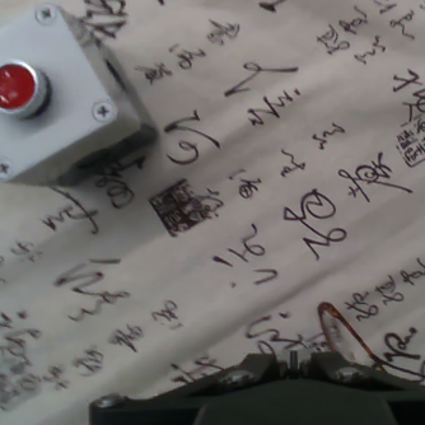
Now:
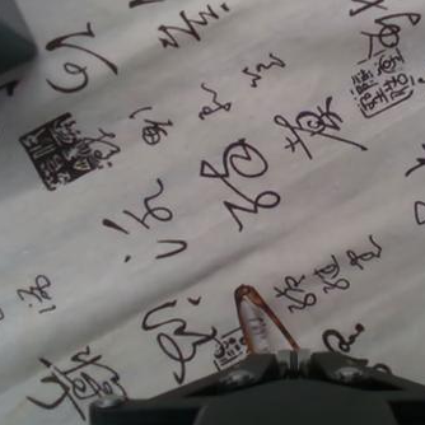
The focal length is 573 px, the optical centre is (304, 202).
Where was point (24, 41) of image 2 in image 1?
[150, 128]
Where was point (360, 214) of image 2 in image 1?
[409, 242]
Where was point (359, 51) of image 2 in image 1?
[401, 116]
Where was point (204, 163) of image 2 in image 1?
[286, 209]
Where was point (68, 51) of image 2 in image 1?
[181, 132]
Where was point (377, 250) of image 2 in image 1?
[424, 269]
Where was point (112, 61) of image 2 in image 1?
[215, 138]
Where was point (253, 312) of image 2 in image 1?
[330, 321]
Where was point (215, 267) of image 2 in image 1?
[300, 289]
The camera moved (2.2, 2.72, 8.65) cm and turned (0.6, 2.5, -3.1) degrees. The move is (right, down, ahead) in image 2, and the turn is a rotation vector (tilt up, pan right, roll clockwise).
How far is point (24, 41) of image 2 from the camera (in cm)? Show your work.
Same point in image 1: (150, 128)
Lens distortion: small
Corrected for the turn = (150, 128) rotated by (-0.6, -2.5, 3.1) degrees = (127, 124)
Disparity in x = 127 - 24 = 103 px
Pixels from centre = 127 - 304 = -177 px
Depth = (focal length · move right - pixels from centre · move ahead) / disparity = (573 · 2.2 - (-177) · 8.65) / 103 = (1260.6 - (-1531.05)) / 103 = 2791.65 / 103 = 27.1 cm
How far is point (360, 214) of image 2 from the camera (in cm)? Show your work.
Same point in image 1: (409, 242)
Lens distortion: small
Corrected for the turn = (409, 242) rotated by (-0.6, -2.5, 3.1) degrees = (381, 253)
Disparity in y = 253 - 214 = 39 px
Pixels from centre = 253 - 202 = 51 px
Depth = (focal length · move down - pixels from centre · move ahead) / disparity = (573 · 2.72 - 51 · 8.65) / 39 = (1558.56 - 441.15) / 39 = 1117.41 / 39 = 28.7 cm
